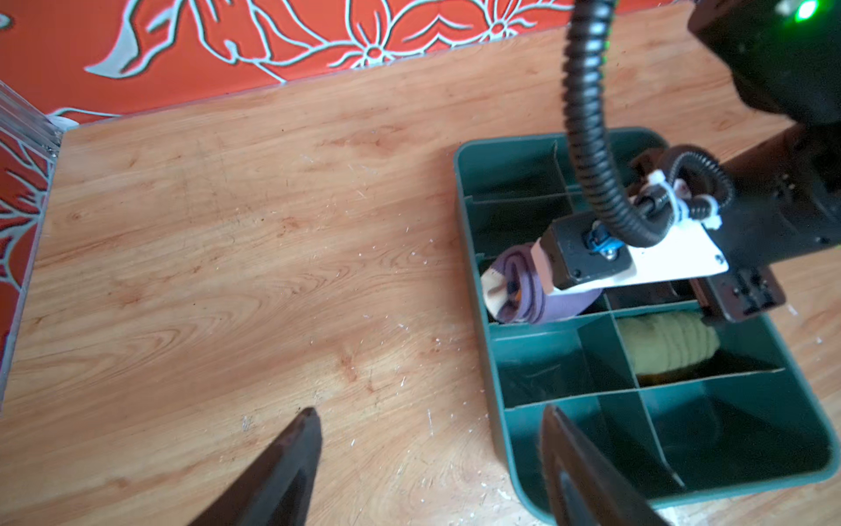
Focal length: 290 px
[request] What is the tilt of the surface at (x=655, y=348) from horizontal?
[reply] 14°
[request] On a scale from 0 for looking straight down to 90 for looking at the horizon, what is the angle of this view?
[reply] 24°
